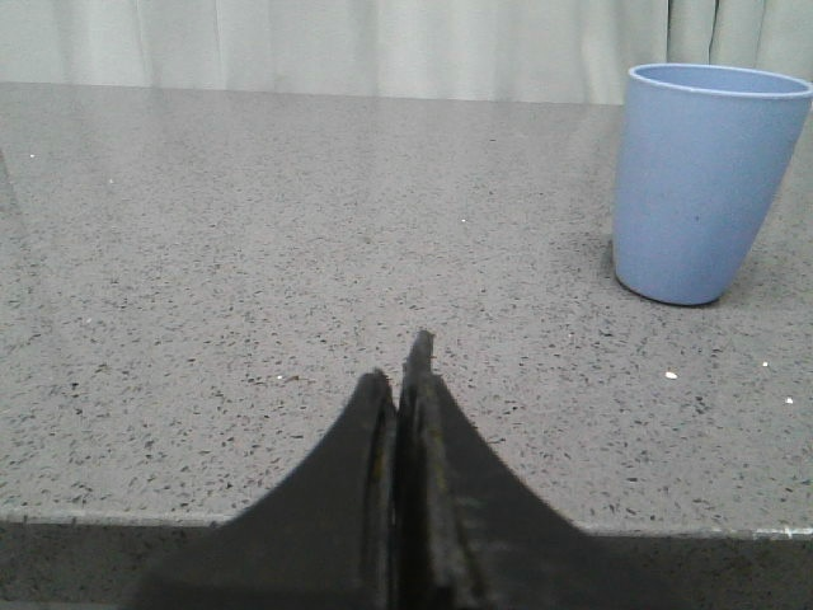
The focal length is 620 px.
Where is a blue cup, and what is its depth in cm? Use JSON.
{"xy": [705, 182], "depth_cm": 27.4}
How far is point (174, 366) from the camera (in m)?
0.253
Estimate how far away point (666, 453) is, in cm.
21.9
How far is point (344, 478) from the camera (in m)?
0.078
